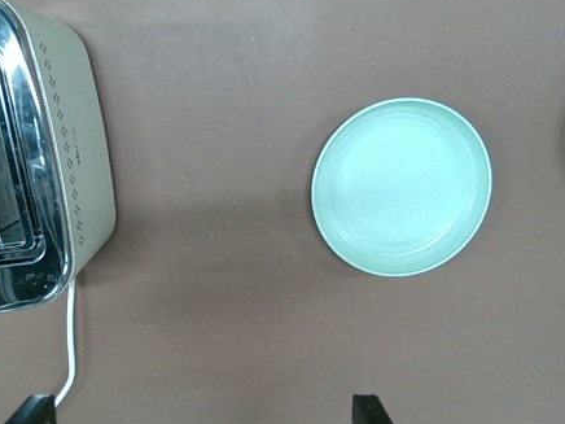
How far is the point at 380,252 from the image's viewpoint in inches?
23.41

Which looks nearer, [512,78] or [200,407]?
[512,78]

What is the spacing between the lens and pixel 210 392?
0.62 meters

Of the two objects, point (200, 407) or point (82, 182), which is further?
point (200, 407)

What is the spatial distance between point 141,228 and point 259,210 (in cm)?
13.7

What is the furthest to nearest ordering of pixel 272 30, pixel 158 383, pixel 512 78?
pixel 158 383, pixel 512 78, pixel 272 30

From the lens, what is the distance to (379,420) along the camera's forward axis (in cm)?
13.3

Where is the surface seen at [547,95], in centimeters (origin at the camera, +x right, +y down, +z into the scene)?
(29.1, -12.9, 58.1)

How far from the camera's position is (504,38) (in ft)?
1.84

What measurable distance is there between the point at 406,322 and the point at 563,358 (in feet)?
0.69

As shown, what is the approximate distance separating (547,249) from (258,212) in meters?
0.35

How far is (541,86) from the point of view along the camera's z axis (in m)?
0.58

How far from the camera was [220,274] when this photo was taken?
589 mm

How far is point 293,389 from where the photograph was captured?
632 millimetres

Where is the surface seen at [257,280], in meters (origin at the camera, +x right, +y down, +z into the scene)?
(-0.031, 0.082, 0.595)

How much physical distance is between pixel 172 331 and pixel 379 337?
25.2 centimetres

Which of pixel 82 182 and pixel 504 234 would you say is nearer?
pixel 82 182

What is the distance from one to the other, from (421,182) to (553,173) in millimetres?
155

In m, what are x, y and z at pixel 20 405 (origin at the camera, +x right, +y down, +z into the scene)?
(-0.330, 0.243, 0.599)

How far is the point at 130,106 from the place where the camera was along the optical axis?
53.5 cm

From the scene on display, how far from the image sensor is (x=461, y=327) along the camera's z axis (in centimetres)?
63.6

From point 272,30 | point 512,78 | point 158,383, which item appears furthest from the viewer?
point 158,383

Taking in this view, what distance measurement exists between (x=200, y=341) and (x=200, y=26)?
0.36 meters
